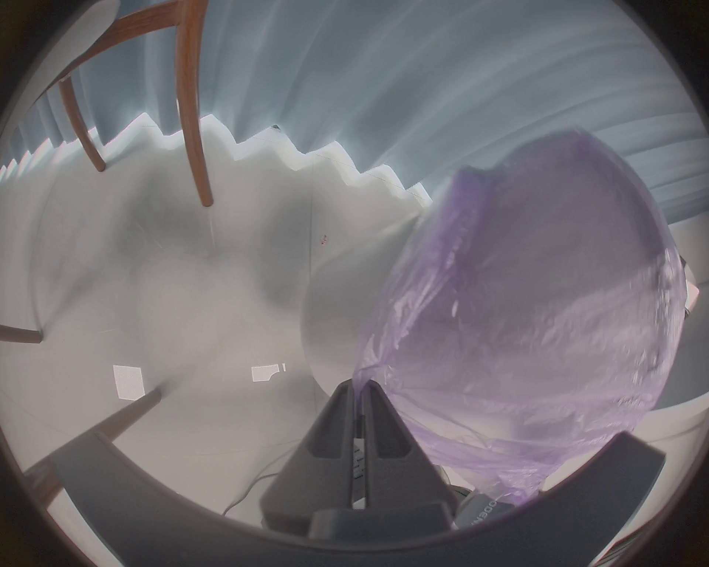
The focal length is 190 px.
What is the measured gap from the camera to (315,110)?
353 millimetres

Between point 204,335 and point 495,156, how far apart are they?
1002 mm

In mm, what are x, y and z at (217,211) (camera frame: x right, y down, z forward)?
(-319, -170, 373)

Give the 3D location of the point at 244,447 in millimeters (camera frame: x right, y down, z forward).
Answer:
(-239, 359, 302)

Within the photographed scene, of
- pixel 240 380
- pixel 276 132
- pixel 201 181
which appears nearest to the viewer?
pixel 201 181

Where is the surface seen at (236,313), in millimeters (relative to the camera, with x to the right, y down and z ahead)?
(-248, 61, 365)

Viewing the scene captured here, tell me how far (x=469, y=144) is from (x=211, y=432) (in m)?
1.000

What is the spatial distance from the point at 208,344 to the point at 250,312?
11.2 cm

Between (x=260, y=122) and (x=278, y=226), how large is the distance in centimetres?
30.2

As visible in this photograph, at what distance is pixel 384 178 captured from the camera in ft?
2.292

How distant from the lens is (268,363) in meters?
0.379

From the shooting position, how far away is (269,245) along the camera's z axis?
0.429 meters

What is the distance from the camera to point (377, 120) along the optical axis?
0.428 meters

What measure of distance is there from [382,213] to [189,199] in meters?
0.579

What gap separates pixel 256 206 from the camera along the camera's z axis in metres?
0.426

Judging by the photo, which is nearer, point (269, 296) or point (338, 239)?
point (269, 296)

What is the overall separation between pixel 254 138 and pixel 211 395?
675 millimetres

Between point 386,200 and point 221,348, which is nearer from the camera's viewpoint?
point 221,348

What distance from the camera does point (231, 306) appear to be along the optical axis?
1.188 feet

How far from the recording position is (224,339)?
341 millimetres

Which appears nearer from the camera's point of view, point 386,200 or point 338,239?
point 338,239

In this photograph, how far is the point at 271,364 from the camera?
38.2cm

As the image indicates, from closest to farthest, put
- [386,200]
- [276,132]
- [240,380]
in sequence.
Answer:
[240,380] → [276,132] → [386,200]
